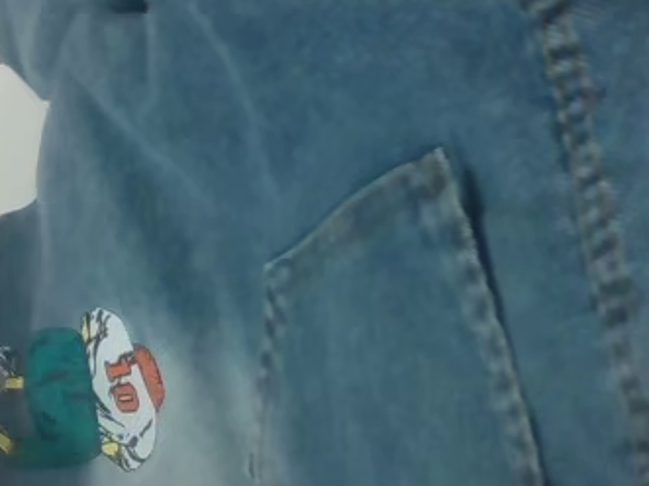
In this image, the depth of the surface at (197, 334) is roughly 35.8 cm.
In this image, the depth of the surface at (640, 242) is roughly 19.4 cm.
In this image, the depth of the surface at (563, 357) is roughly 21.8 cm.
In this image, the depth of the surface at (226, 69) is roughly 28.7 cm.
In this image, the depth of the surface at (495, 418) is roughly 24.0 cm.
In this image, the depth of the surface at (426, 345) is roughly 25.8 cm.
The distance from the camera to the surface at (602, 402) is 20.9 cm.
The estimated distance from the surface at (226, 69) to the surface at (495, 418) is 10.7 cm.
